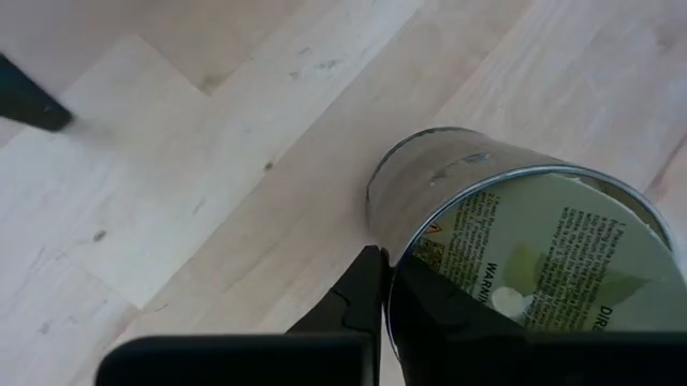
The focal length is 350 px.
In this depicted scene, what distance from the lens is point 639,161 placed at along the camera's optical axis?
234 mm

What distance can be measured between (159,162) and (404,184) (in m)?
0.124

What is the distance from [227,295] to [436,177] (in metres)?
0.127

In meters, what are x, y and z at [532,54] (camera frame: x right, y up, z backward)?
(0.117, 0.089, -0.216)

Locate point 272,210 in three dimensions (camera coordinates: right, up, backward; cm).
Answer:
(-3.9, -0.8, -18.2)

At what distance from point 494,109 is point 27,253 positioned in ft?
0.837

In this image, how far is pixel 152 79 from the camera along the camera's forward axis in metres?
0.170

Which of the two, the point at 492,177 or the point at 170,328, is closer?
the point at 492,177

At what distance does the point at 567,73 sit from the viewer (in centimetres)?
22.2

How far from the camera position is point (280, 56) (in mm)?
183

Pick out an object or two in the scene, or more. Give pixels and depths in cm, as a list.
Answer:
- tin [505, 231]: 9.9 cm

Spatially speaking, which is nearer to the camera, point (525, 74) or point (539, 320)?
point (539, 320)

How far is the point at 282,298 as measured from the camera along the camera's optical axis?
7.22 inches

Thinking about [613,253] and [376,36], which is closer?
[613,253]

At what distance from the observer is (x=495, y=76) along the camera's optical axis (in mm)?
210

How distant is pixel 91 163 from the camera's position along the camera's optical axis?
16.4 cm

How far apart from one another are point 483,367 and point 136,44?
198 mm

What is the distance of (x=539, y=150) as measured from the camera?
0.217 metres
